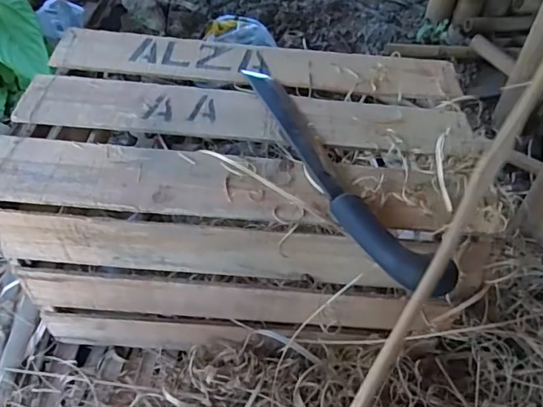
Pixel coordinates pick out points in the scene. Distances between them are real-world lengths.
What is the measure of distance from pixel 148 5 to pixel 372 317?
3.816ft

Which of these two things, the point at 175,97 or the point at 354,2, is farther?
the point at 354,2

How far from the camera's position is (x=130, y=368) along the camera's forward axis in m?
0.781

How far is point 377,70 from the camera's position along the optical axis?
701mm

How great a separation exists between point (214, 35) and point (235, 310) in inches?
32.36

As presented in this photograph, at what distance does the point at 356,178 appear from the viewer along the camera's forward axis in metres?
0.554

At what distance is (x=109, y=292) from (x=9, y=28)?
21.64 inches

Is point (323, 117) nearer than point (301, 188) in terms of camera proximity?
No

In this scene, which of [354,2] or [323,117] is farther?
[354,2]

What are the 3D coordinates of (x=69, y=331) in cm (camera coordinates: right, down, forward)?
(-31.3, 19.8, 73.6)

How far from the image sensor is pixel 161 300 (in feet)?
2.089

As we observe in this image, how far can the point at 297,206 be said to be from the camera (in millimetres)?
529

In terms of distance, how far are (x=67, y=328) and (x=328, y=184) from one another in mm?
478

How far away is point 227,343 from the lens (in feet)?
2.394

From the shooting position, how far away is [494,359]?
0.685 meters

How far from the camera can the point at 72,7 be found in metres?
1.114

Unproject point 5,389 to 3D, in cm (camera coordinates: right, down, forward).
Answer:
(-39.9, 27.9, 71.6)

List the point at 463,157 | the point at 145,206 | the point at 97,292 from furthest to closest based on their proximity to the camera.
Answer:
the point at 97,292 > the point at 463,157 > the point at 145,206

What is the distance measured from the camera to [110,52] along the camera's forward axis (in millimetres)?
694

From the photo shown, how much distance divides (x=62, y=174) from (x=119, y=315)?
271 millimetres

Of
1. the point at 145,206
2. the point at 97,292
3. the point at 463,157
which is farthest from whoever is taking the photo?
the point at 97,292

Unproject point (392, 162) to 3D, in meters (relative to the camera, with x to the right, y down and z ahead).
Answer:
(0.144, -0.049, 0.572)

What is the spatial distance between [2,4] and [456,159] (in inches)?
32.22
